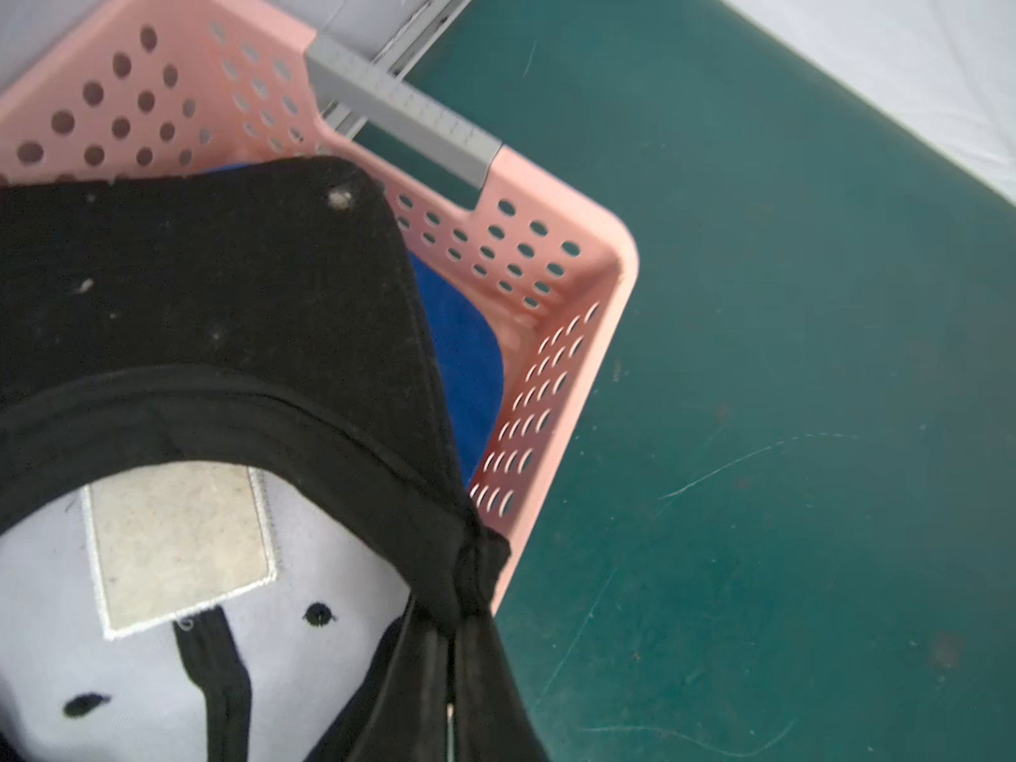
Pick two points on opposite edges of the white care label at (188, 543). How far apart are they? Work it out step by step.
Physical span ≈ 5.4 cm
Endpoints: (91, 558), (270, 531)
Apparent span = √((270 − 91)² + (558 − 531)²) = 181 px
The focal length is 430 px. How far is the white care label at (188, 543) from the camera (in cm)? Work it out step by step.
Distance from the camera = focal length × physical span / apparent span = 430 × 5.4 / 181 = 12.8 cm
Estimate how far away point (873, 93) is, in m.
0.309
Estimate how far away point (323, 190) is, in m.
0.159
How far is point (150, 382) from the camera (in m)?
0.124
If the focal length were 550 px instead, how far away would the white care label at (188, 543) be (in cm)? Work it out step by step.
Distance from the camera = focal length × physical span / apparent span = 550 × 5.4 / 181 = 16.4 cm
